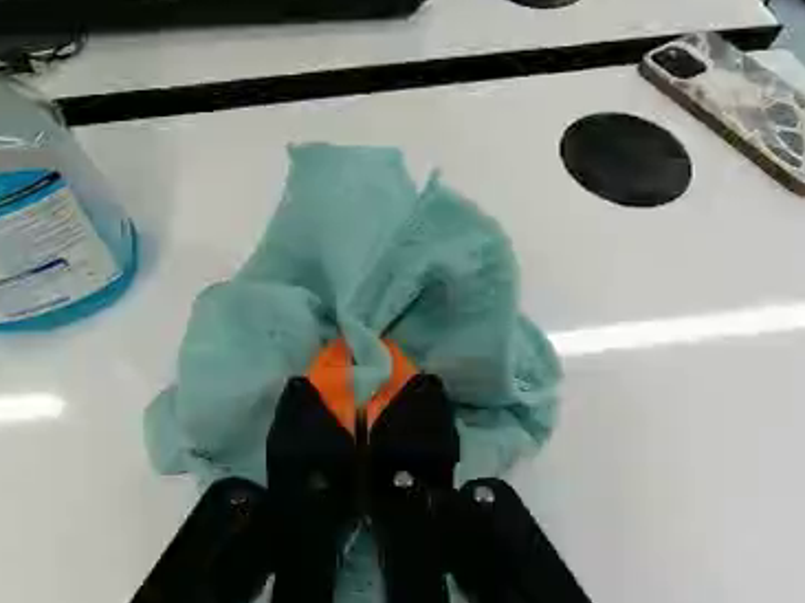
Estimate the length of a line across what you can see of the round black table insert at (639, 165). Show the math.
Physical size ~ 9.3 cm
Opposite edges: (566, 129), (688, 190)
Size in pixels = sqrt((688 - 566)**2 + (190 - 129)**2) = 136 px
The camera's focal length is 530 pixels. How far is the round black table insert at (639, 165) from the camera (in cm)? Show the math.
Depth = focal length * physical size / size in pixels = 530 * 9.3 / 136 = 36.2 cm
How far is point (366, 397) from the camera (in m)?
0.141
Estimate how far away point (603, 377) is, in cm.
29.1
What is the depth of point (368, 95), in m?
0.411
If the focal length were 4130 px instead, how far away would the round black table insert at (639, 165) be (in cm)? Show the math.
Depth = focal length * physical size / size in pixels = 4130 * 9.3 / 136 = 282.4 cm
